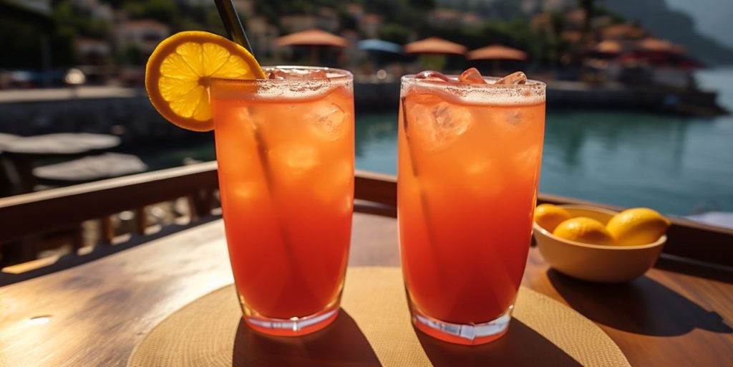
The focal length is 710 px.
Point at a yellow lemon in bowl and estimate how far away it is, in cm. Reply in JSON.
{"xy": [637, 226], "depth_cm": 76.8}
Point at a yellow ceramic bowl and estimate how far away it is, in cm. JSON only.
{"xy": [596, 253], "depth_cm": 72.9}
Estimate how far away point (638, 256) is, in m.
0.729
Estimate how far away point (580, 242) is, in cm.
75.7
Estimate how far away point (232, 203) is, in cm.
65.0
